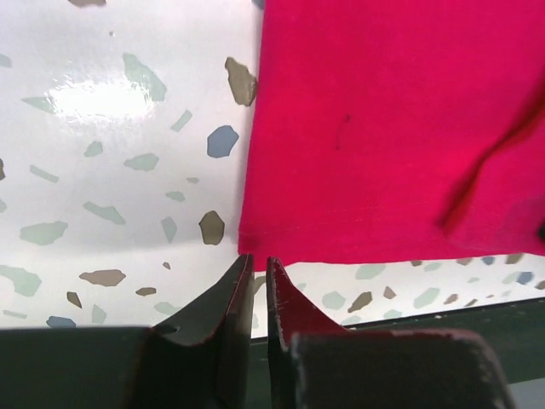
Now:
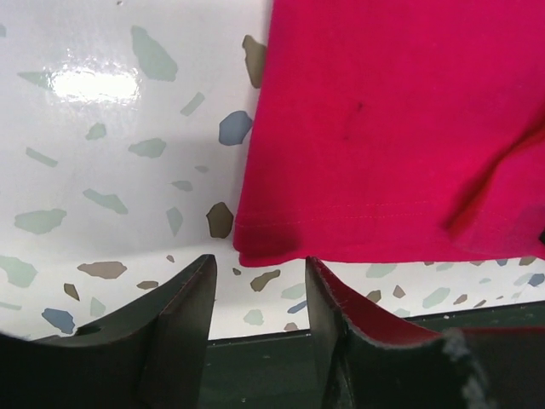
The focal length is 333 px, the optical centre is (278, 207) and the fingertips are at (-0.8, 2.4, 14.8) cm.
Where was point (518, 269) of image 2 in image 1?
[505, 268]
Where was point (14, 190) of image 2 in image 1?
[19, 205]
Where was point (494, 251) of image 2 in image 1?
[489, 247]
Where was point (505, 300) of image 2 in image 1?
[495, 299]
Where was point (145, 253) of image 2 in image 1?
[142, 261]
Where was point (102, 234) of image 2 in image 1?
[102, 244]
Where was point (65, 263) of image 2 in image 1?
[68, 272]
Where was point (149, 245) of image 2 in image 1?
[146, 253]
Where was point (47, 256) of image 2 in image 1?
[50, 266]
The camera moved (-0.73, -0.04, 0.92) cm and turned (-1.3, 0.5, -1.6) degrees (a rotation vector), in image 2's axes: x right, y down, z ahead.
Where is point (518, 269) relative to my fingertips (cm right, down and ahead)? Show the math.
Match in image 1: (505, 268)
Lens distortion: small
Corrected for the turn = (505, 268) rotated by (1.3, -0.5, 1.6) degrees = (498, 266)
Parallax in x = 498 - 518 = -20 px
Pixels from centre = 498 - 278 = 220 px
Depth = (focal length * move right - pixels from centre * move ahead) / parallax = (333 * (-0.73) - 220 * 0.92) / (-20) = (-243.09 - 202.4) / (-20) = -445.49 / (-20) = 22.3 cm
Right of the camera ≈ 16.3 cm
Down from the camera ≈ 4.2 cm
From the fingertips = (right, down, depth) - fingertips = (16.3, 4.2, 22.3) - (-0.8, 2.4, 14.8) = (17.1, 1.8, 7.5) cm
Is that point where the fingertips would close? no
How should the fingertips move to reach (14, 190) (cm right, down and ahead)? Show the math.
Match in image 1: (19, 205)
Lens distortion: small
Corrected for the turn = (19, 205) rotated by (1.3, -0.5, 1.6) degrees = (14, 190)
Parallax in x = 14 - 14 = 0 px, too small to triangulate
Estimated depth ≈ 13.0 cm
Right of the camera ≈ -10.5 cm
Down from the camera ≈ -0.7 cm
From the fingertips = (right, down, depth) - fingertips = (-10.5, -0.7, 13.0) - (-0.8, 2.4, 14.8) = (-9.7, -3.1, -1.8) cm
Is that point where the fingertips would close? no
